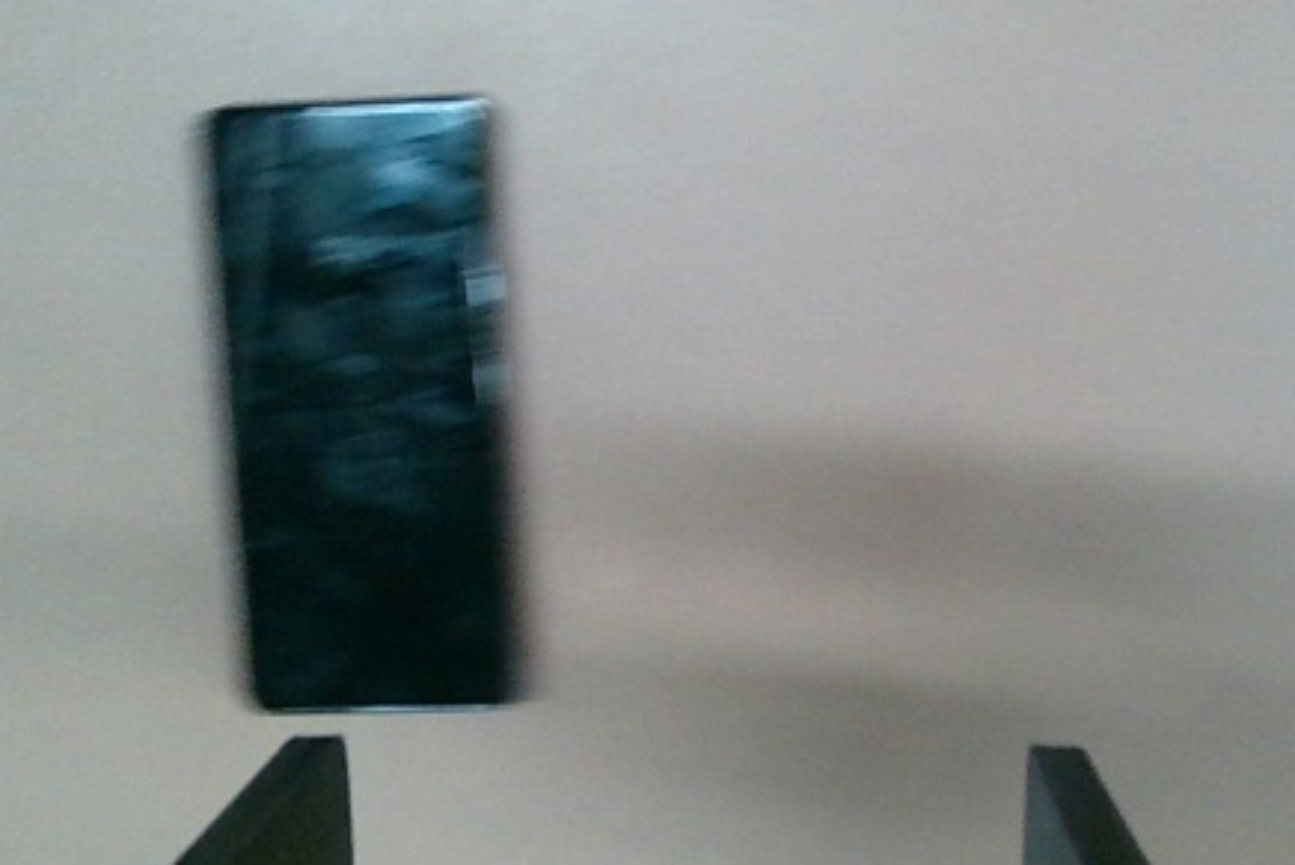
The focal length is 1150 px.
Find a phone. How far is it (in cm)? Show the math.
Pixel: (354, 209)
Edge pixels: (350, 103), (383, 709)
Apparent size = √((383 − 350)² + (709 − 103)²) = 607 px
Physical size ≈ 16.1 cm
Distance from the camera = focal length × physical size / apparent size = 1150 × 16.1 / 607 = 30.5 cm
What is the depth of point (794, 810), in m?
0.316
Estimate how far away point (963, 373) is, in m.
0.303
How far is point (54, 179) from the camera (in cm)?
29.5
